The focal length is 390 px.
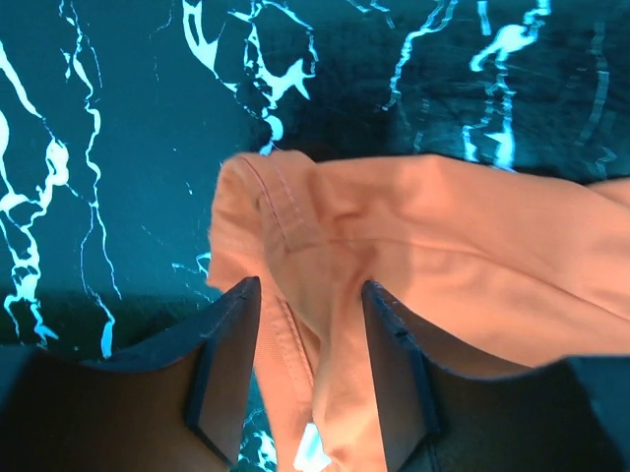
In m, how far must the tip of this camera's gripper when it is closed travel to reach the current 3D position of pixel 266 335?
0.050

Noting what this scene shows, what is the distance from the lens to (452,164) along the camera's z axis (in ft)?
0.486

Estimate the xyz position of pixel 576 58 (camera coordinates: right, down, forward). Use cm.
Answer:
(9.3, -6.5, 13.6)

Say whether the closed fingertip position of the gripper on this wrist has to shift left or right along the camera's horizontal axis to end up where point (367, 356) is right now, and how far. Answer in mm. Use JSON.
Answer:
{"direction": "right", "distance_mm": 24}

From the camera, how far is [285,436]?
7.61 inches

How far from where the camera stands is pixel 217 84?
6.06 inches

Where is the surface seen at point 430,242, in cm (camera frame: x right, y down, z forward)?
(4.4, 0.1, 14.9)

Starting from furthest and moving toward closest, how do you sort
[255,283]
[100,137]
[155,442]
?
[100,137], [255,283], [155,442]

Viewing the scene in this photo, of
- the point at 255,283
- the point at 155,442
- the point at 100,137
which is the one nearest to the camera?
the point at 155,442

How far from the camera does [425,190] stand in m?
0.148

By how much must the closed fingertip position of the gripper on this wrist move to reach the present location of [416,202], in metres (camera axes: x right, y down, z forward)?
(0.041, -0.034, 0.000)

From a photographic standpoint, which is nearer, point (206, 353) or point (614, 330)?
point (206, 353)

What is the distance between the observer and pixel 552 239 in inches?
5.67

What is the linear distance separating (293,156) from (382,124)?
3.8cm

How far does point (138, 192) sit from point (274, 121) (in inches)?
2.79

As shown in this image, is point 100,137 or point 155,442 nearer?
point 155,442

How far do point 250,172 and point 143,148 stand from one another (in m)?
0.060

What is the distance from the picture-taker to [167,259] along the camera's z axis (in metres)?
0.182

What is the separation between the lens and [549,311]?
150 millimetres

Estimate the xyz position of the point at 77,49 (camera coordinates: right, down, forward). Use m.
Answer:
(-0.099, -0.079, 0.157)

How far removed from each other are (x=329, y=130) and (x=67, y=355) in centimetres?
18.6

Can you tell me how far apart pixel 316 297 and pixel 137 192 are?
0.096 meters

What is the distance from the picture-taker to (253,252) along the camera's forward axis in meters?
0.163

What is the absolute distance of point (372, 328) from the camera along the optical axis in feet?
0.417

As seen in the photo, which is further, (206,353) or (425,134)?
(425,134)

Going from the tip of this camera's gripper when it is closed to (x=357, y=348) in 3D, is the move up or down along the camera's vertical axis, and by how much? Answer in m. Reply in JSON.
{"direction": "down", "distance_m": 0.026}

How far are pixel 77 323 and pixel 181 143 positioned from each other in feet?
0.379
